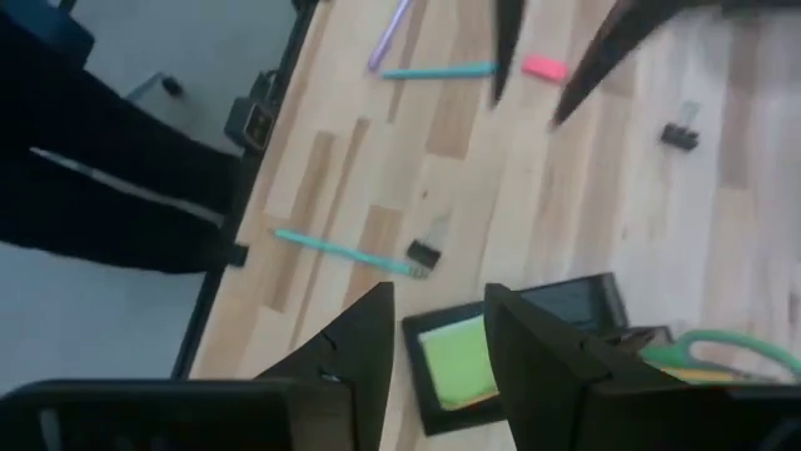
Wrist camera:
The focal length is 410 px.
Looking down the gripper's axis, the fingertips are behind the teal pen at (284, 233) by thirty-three centimetres.
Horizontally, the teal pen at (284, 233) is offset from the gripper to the left.
